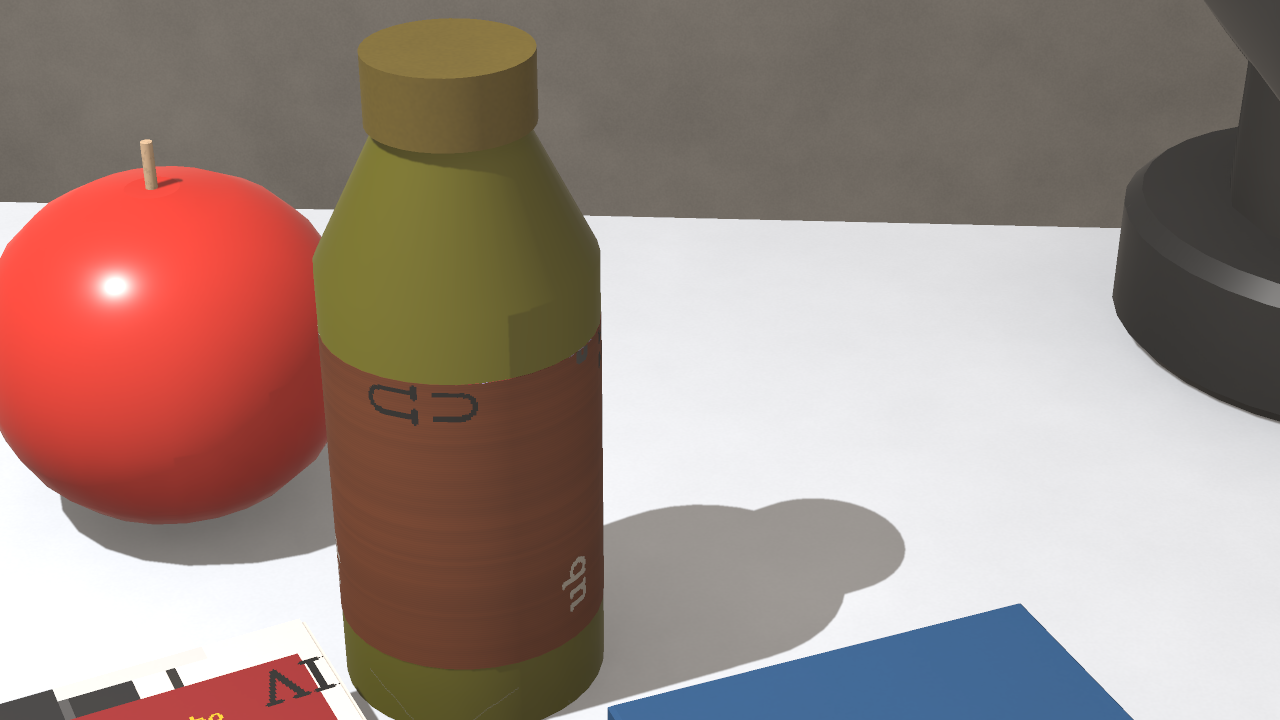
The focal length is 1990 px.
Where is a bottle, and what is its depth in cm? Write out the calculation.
Location: (462, 388)
Edge pixels: (321, 372), (601, 366)
Apparent size = √((601 − 321)² + (372 − 366)²) = 280 px
True size ≈ 4.9 cm
Depth = focal length × true size ÷ apparent size = 1990 × 4.9 ÷ 280 = 34.8 cm
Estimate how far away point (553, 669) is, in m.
0.37
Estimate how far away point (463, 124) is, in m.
0.32
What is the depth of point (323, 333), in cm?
34.7
